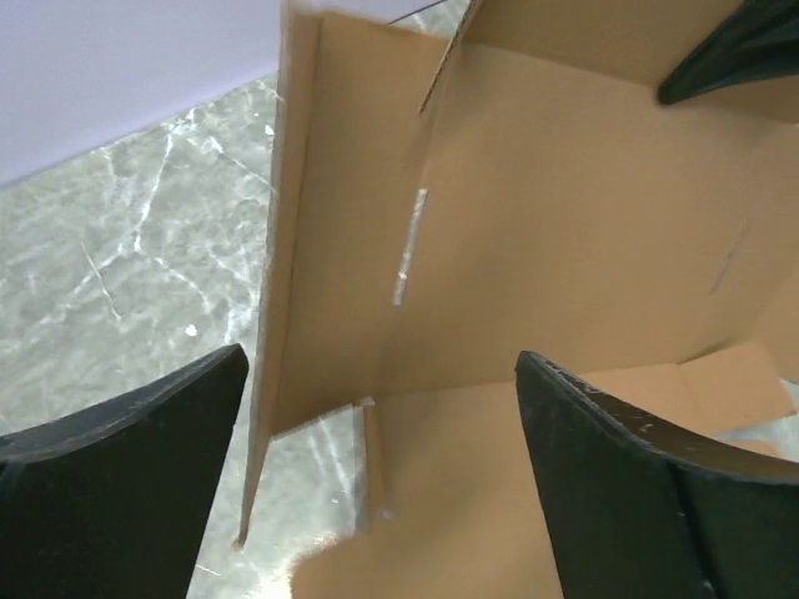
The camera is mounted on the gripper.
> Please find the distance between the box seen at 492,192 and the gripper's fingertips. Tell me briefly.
The gap from the gripper tips to the box seen at 492,192 is around 5 inches.
